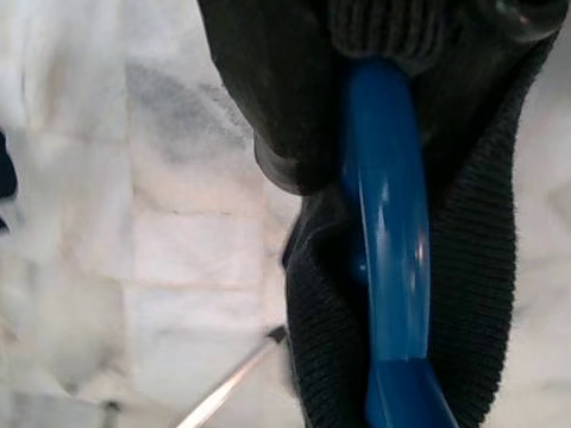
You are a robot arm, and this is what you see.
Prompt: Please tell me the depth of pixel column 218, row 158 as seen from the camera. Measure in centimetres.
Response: 81.8 cm

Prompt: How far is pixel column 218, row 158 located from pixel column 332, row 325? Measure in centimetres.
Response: 75.1 cm

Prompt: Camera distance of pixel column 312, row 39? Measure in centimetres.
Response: 6.8 cm

